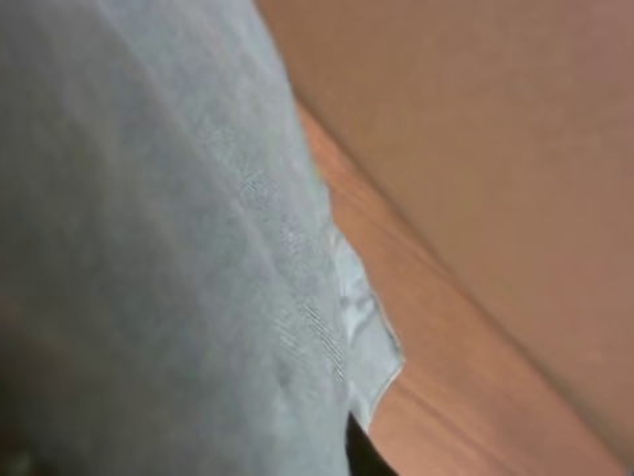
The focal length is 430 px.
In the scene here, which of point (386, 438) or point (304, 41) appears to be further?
point (386, 438)

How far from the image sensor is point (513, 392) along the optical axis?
571mm

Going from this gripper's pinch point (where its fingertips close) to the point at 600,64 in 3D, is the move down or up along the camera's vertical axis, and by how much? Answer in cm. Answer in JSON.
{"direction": "up", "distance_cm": 14.4}

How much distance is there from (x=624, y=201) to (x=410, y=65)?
0.205 meters

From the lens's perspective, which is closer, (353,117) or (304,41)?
(304,41)

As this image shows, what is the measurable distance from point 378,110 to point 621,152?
181 millimetres

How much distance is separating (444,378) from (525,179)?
22.0cm

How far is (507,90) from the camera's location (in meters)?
0.321

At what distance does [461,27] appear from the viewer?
296 millimetres

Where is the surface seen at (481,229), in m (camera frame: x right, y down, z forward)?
(0.166, -0.009, 0.451)

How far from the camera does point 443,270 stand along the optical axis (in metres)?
0.514

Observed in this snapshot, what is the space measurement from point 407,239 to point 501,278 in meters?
0.125

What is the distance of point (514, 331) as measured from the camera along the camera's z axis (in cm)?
59.5

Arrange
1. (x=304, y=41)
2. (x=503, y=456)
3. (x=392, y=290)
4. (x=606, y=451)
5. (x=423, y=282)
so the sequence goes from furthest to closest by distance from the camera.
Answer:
(x=606, y=451) → (x=503, y=456) → (x=423, y=282) → (x=392, y=290) → (x=304, y=41)

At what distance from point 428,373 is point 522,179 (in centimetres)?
20.9

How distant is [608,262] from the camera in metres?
0.424

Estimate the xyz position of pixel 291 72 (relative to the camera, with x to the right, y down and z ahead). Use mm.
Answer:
(-23, -146, 376)

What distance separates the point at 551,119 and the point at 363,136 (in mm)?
151

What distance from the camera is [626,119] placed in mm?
309

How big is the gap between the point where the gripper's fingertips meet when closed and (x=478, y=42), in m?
0.290

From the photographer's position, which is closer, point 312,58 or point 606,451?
point 312,58

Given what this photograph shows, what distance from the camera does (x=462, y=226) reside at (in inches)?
18.00

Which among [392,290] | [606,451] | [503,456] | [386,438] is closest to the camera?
[386,438]

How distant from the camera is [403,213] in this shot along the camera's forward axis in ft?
1.558

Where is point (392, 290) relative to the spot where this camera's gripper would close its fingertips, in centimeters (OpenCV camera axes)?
(8.3, 1.8, 33.9)

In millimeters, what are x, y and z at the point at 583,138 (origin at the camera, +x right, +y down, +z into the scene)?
(195, -73, 331)
